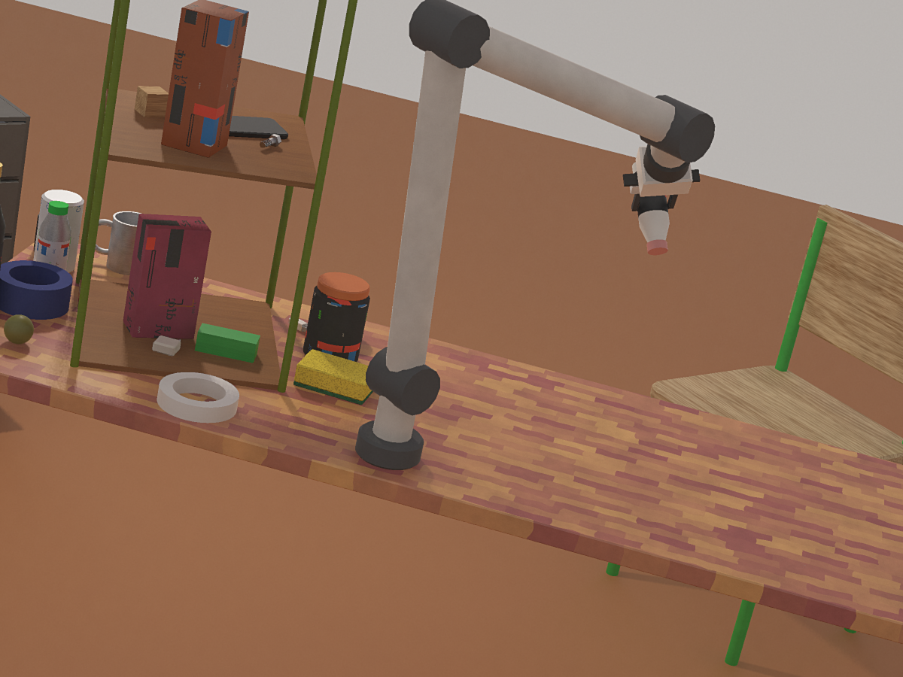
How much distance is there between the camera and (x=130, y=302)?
3.04 meters

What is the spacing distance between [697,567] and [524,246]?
12.236ft

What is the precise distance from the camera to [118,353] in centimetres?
296.3

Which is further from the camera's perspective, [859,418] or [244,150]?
[859,418]

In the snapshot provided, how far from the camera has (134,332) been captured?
302.3 cm

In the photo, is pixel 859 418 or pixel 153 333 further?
pixel 859 418

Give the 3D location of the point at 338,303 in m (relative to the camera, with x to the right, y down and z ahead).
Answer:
(-0.170, -0.053, 3.046)

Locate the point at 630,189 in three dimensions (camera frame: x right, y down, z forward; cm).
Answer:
(25.9, -21.6, 293.3)

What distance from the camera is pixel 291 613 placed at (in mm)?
4062

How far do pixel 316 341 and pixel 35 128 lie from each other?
3.68m

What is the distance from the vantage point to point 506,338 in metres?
5.65

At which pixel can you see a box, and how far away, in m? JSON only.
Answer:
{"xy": [204, 77], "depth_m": 2.830}

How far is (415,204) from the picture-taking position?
2665 mm

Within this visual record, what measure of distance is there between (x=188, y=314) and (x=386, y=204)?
3.49m

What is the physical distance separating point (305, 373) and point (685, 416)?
0.62 m

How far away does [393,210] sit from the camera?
6.47 meters

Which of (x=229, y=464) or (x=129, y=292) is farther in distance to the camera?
(x=229, y=464)

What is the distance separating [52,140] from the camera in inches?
253.56
